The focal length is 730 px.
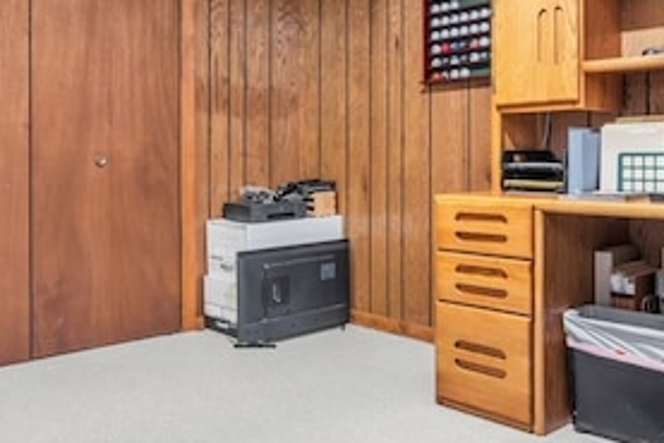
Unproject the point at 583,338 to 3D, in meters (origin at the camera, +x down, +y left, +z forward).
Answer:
(0.41, -0.89, 2.65)

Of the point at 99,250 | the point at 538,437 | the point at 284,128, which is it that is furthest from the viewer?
the point at 284,128

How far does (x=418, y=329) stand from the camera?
4012 mm

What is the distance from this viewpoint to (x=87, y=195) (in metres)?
3.74

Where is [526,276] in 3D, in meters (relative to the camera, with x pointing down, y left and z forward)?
(0.19, -0.70, 2.67)

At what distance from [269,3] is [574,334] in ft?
9.03

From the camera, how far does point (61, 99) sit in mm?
3603

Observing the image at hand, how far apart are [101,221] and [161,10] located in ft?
3.93

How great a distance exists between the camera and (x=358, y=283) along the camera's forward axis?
14.2ft

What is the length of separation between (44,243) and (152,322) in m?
0.75

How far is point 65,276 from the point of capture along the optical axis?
3.69 m

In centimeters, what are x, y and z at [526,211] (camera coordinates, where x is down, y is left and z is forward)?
(-4, -69, 264)

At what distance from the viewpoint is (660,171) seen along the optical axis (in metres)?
2.74

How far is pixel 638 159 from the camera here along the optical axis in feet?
9.18

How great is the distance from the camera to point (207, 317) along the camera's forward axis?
4166 mm

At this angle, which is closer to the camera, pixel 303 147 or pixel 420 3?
pixel 420 3

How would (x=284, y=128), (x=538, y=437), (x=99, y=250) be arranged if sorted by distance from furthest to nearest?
(x=284, y=128) → (x=99, y=250) → (x=538, y=437)

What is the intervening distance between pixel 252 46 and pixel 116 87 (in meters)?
0.92

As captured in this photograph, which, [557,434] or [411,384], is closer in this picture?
[557,434]

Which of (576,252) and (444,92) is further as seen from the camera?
(444,92)

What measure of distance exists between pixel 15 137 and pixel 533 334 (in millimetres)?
2507

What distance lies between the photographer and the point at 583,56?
288cm

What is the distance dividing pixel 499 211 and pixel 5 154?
2.30m
